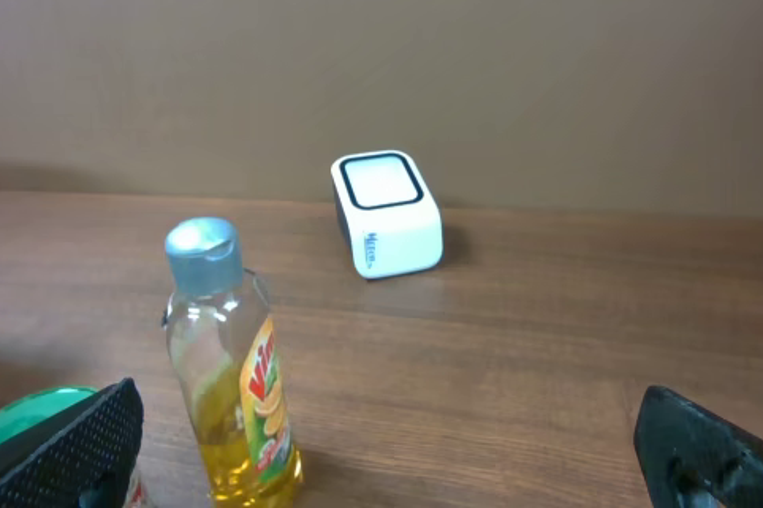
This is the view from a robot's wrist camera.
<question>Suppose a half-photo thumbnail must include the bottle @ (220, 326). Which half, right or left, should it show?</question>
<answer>left</answer>
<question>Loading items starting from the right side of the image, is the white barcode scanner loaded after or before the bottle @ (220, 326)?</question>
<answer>before</answer>
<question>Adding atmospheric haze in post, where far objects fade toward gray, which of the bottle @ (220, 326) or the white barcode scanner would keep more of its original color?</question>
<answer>the bottle</answer>
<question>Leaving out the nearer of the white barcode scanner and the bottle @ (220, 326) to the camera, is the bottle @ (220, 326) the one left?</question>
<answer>no</answer>
